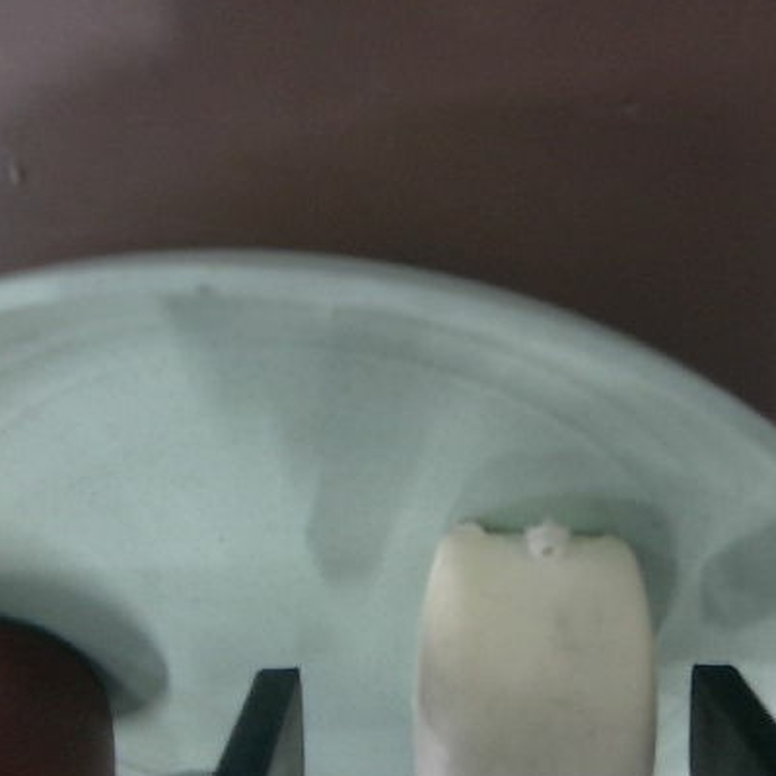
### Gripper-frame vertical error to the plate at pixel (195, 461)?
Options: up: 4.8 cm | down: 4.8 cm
up: 4.8 cm

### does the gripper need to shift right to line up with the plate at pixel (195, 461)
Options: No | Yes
No

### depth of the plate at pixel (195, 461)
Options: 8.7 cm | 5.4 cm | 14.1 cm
14.1 cm

